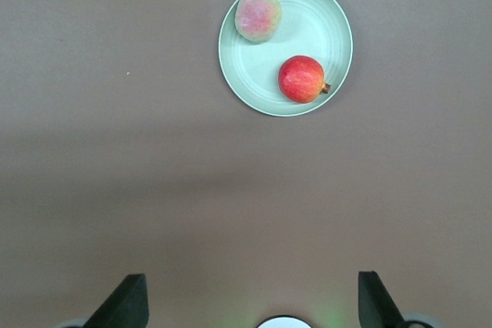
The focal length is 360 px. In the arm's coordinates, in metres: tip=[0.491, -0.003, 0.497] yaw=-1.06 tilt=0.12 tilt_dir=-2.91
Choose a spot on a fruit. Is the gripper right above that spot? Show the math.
Fruit: pixel (302, 83)
Where the gripper would land: (276, 117)
Error right in the image: about 0.042 m
Error up in the image: about 0.063 m
Image right, in the arm's axes = (cos(yaw), sin(yaw)) = (cos(-1.06), sin(-1.06)) = (0.489, -0.872)
Image up, in the arm's axes = (-sin(yaw), cos(yaw)) = (0.872, 0.489)
Move = error right * image right + error up * image up = 0.042 * (0.489, -0.872) + 0.063 * (0.872, 0.489) = (0.075, -0.006) m
Goal = tip + move = (0.491, -0.003) + (0.075, -0.006) = (0.566, -0.009) m
Length of the move = sqrt(0.075^2 + (-0.006)^2) = 0.075 m
Lined up (within 0.02 m)? 0.075 >= 0.02, so no
